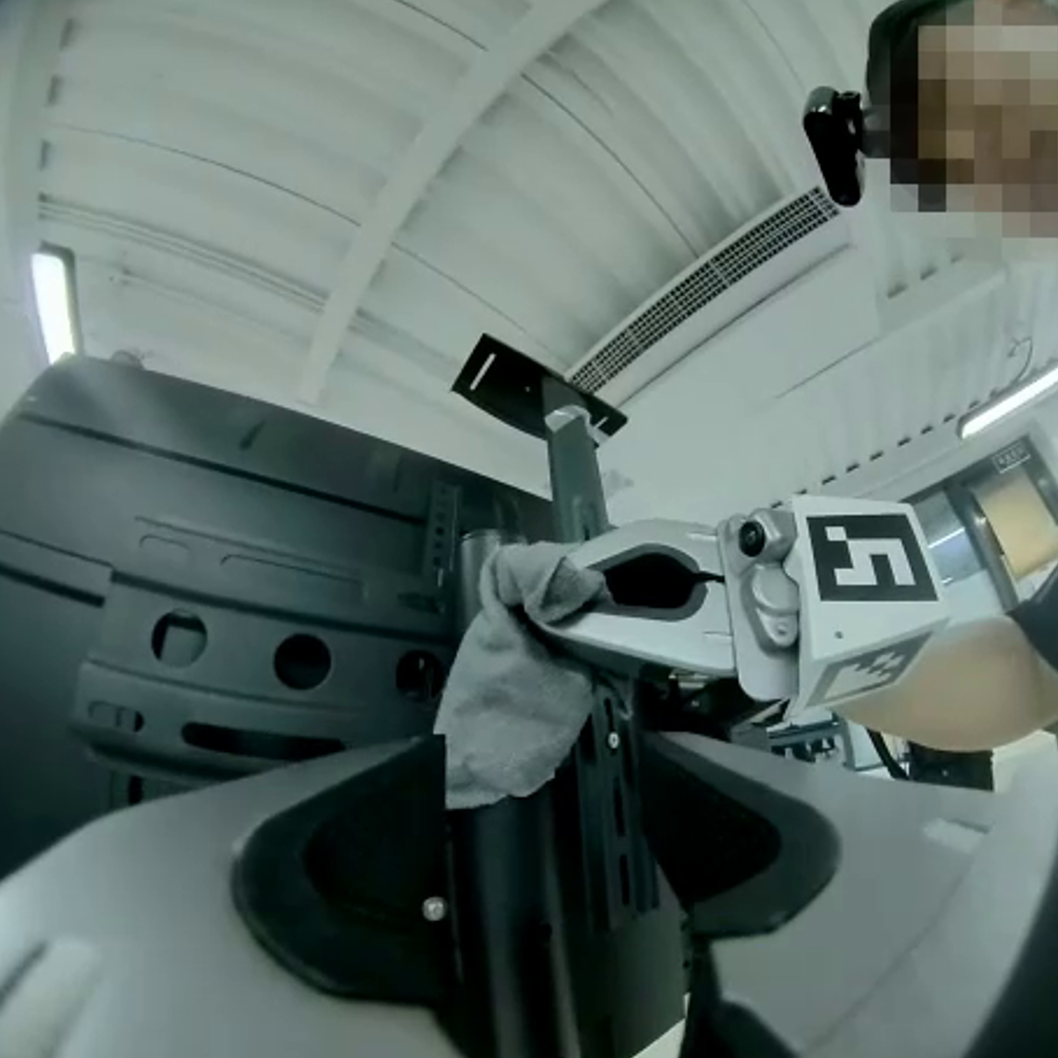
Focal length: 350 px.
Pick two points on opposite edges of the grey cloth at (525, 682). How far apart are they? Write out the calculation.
True size: about 7.3 cm
Edge pixels: (456, 661), (589, 702)
Size in the image = sqrt((589 - 456)^2 + (702 - 661)^2) = 139 px
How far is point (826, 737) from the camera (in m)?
2.55
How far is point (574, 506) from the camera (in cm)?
34.0
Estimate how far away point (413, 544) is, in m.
0.33
